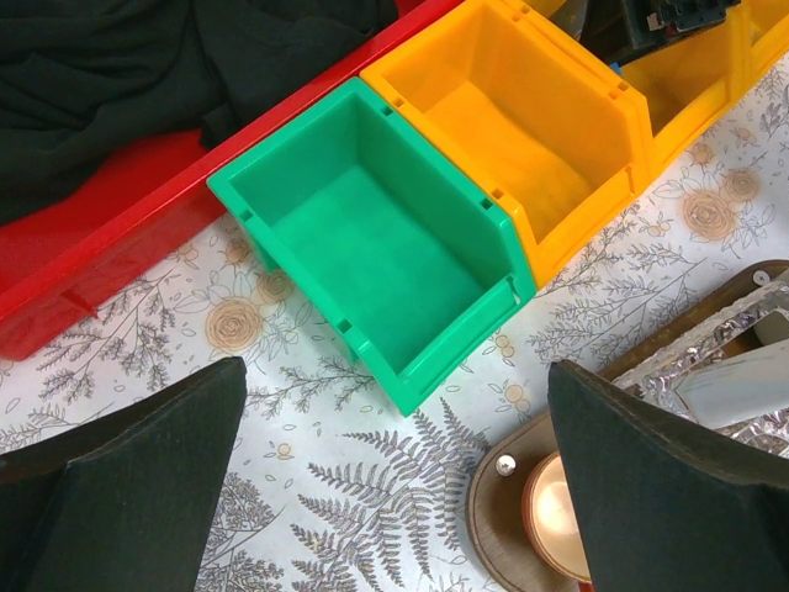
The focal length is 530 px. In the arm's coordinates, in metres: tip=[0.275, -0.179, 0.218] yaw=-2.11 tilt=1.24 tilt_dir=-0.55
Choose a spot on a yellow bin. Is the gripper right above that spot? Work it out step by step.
Yellow bin: at (531, 116)
Spot straight below the gripper: (393, 447)
Offset right in the picture ≈ 0.105 m
Offset up in the picture ≈ 0.246 m
Picture right, in the arm's axes = (cos(yaw), sin(yaw)) = (cos(-2.11), sin(-2.11)) = (-0.513, -0.858)
Picture up, in the arm's axes = (-sin(yaw), cos(yaw)) = (0.858, -0.513)
Move = offset right * picture right + offset up * picture up = 0.105 * (-0.513, -0.858) + 0.246 * (0.858, -0.513) = (0.157, -0.216) m
Goal = tip + move = (0.275, -0.179) + (0.157, -0.216) = (0.432, -0.395) m
Distance to move = sqrt(0.157^2 + (-0.216)^2) = 0.267 m
Lined up (within 0.02 m)? 0.267 >= 0.02, so no
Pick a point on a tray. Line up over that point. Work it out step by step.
Tray: at (513, 564)
Spot straight below the gripper: (393, 447)
Offset right in the picture ≈ 0.068 m
Offset up in the picture ≈ -0.067 m
Picture right, in the arm's axes = (cos(yaw), sin(yaw)) = (cos(-2.11), sin(-2.11)) = (-0.513, -0.858)
Picture up, in the arm's axes = (-sin(yaw), cos(yaw)) = (0.858, -0.513)
Move = offset right * picture right + offset up * picture up = 0.068 * (-0.513, -0.858) + (-0.067) * (0.858, -0.513) = (-0.092, -0.024) m
Goal = tip + move = (0.275, -0.179) + (-0.092, -0.024) = (0.183, -0.203) m
Distance to move = sqrt((-0.092)^2 + (-0.024)^2) = 0.095 m
Lined up before the move (within 0.02 m)? 0.095 >= 0.02, so no
